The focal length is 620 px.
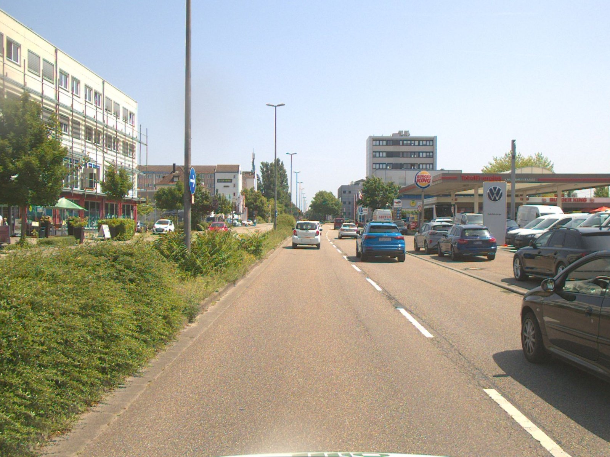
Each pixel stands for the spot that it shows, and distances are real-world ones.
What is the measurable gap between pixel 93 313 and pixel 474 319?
23.8 feet

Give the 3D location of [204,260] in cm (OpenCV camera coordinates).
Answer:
(-226, 69, 1392)

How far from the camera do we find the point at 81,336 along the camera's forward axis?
187 inches

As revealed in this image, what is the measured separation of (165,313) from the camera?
6.83 m

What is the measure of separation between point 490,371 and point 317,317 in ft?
13.3

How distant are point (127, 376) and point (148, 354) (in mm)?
678

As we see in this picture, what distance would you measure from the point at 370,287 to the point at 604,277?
9.09 metres

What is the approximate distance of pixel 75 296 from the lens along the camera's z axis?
4.58m

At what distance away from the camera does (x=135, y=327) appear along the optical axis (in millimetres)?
5893

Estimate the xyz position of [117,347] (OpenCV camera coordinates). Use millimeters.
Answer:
(-1610, 983, 5316)

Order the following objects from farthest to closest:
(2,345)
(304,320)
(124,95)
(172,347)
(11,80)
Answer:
1. (124,95)
2. (11,80)
3. (304,320)
4. (172,347)
5. (2,345)

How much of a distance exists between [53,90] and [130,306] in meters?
46.9

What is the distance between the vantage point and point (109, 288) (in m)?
5.33

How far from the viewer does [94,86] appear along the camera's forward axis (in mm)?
56585

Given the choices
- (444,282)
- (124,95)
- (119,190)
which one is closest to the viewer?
(444,282)

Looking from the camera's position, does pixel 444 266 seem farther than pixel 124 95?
No

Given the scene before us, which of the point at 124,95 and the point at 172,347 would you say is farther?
the point at 124,95

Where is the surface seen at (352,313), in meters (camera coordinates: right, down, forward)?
(0.85, 1.44, 10.97)

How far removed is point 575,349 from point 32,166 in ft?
93.0

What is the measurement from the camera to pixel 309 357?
7.31 metres

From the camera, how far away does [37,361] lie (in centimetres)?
381

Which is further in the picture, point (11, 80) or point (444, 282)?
point (11, 80)

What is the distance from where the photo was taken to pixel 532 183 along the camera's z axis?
218 feet
